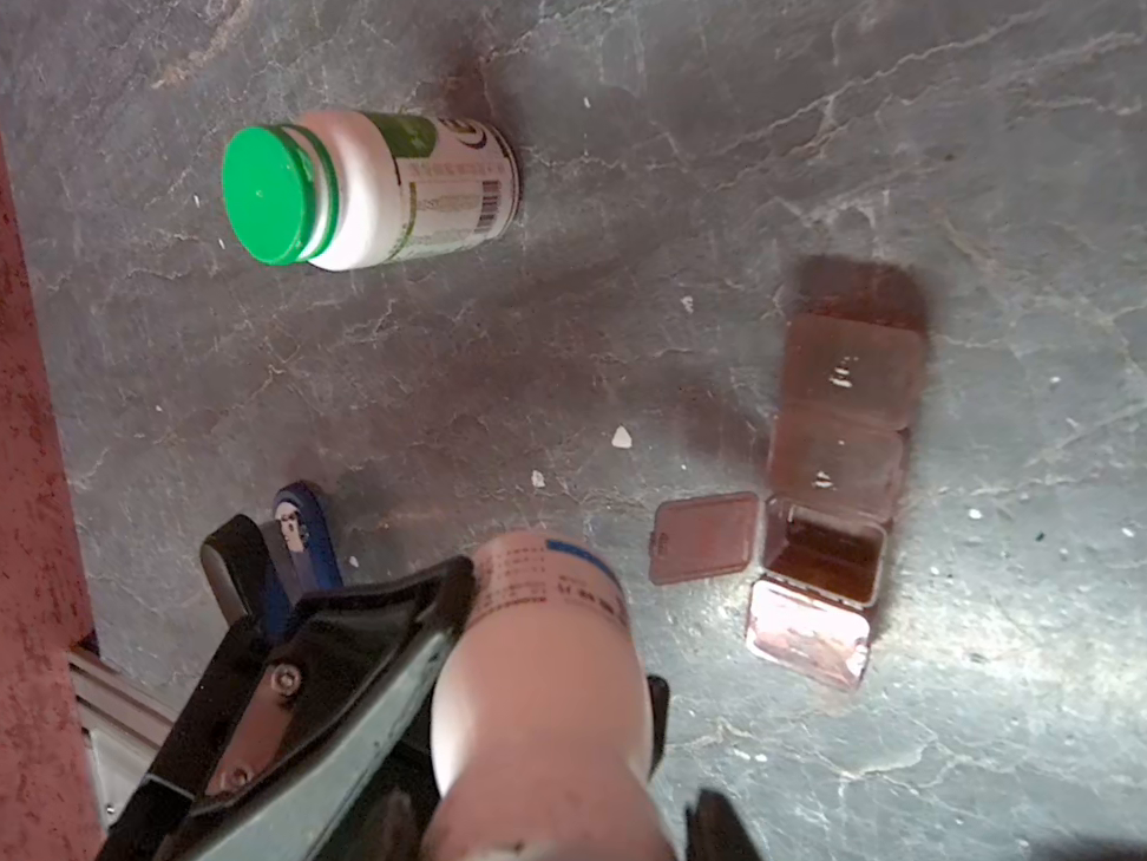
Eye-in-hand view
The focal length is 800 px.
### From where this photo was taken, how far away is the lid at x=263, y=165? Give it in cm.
24.5 centimeters or so.

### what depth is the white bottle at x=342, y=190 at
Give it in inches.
About 9.9 inches from the camera.

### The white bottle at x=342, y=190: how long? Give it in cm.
That's around 10.8 centimeters.

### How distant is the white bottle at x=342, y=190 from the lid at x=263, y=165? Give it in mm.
approx 24 millimeters

